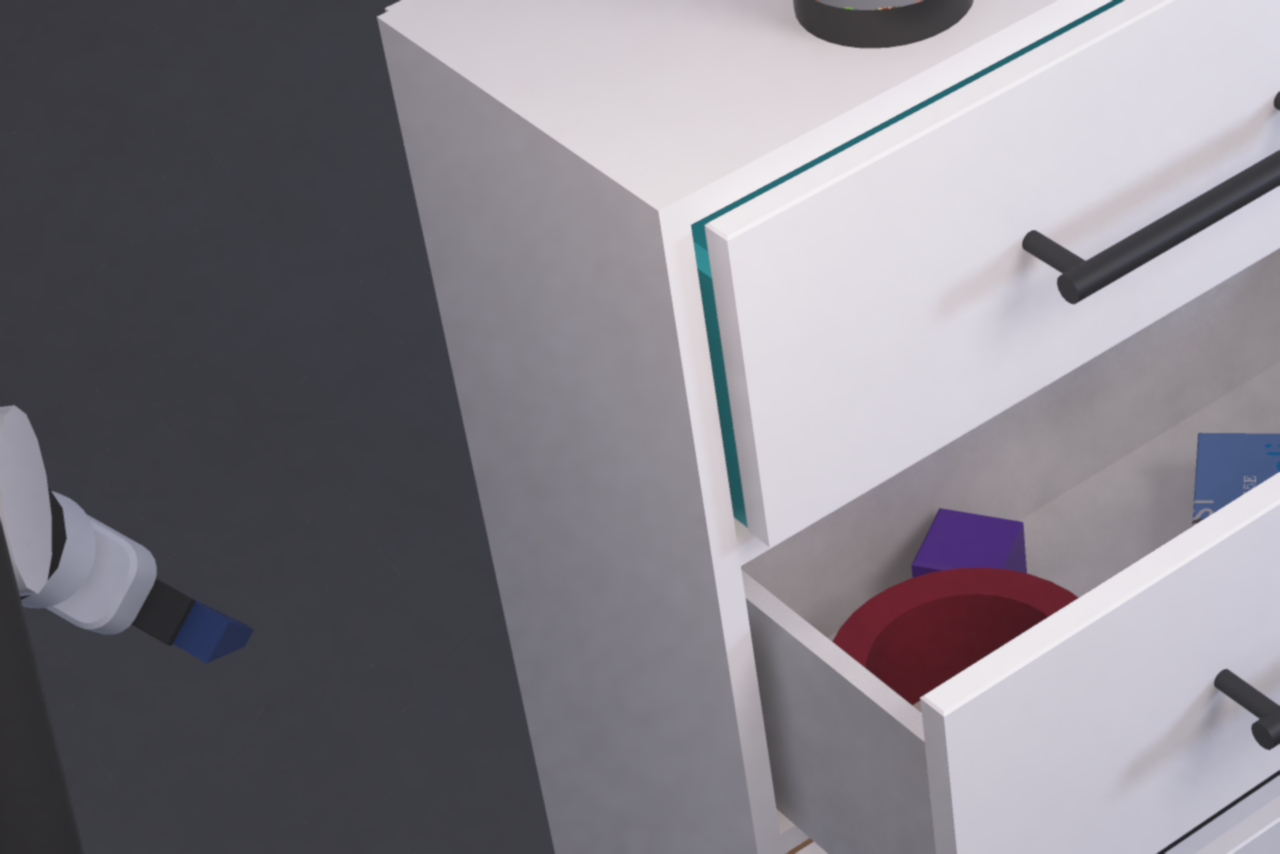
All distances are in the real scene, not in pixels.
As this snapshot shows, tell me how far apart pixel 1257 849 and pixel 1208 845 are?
23 mm

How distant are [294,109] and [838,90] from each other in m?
1.193

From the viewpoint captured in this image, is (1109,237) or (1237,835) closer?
(1109,237)

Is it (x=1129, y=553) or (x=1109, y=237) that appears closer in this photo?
(x=1109, y=237)

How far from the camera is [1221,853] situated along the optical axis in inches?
52.63

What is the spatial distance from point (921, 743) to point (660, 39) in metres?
0.252

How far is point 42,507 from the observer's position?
1.247 m

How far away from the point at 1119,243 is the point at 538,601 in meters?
0.295

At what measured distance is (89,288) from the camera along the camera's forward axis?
2029 mm

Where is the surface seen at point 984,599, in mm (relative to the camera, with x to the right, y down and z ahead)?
(129, 65, 1176)

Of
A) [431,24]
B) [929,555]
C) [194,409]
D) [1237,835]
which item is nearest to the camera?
[431,24]

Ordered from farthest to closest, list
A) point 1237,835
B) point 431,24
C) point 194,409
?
point 194,409, point 1237,835, point 431,24

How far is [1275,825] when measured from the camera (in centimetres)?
134.8

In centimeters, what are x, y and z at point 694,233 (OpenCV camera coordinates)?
(2.1, -7.5, 121.2)

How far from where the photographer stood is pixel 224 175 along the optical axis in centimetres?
211.3

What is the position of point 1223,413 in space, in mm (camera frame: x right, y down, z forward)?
(245, -6, 1312)

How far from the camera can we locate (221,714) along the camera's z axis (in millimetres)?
1698

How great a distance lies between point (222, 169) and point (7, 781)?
107.4 centimetres

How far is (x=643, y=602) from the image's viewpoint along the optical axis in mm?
1137

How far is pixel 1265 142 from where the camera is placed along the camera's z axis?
3.688ft

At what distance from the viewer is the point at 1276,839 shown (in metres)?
1.354

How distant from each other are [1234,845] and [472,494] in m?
0.608

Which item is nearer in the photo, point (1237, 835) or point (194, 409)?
point (1237, 835)
